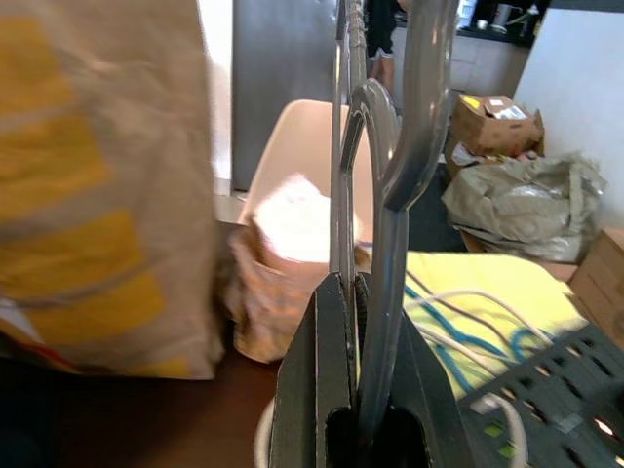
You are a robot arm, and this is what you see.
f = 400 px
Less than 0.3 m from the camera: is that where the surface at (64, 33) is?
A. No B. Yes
B.
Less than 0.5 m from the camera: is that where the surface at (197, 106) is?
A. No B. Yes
B.
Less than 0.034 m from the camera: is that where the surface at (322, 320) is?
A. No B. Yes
A.
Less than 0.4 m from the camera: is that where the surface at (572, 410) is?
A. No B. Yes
B.
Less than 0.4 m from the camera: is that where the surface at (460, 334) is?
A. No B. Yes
B.
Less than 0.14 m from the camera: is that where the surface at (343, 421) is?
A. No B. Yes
B.
